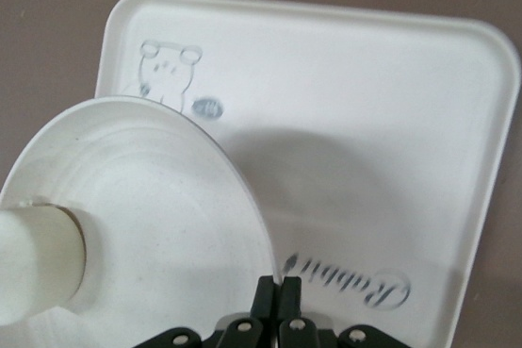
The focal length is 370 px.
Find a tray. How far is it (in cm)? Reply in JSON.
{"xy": [377, 143], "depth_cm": 23.5}
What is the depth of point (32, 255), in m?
0.18
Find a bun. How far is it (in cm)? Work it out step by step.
Location: (33, 261)
Edges: (42, 205), (42, 311)
Span in pixels = 311 - 205 = 106 px
Real span ≈ 5.5 cm
Distance = focal length × real span / span in pixels = 370 × 5.5 / 106 = 19.2 cm
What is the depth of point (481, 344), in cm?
22.1
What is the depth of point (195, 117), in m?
0.28
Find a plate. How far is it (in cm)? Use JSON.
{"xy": [160, 219], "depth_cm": 19.5}
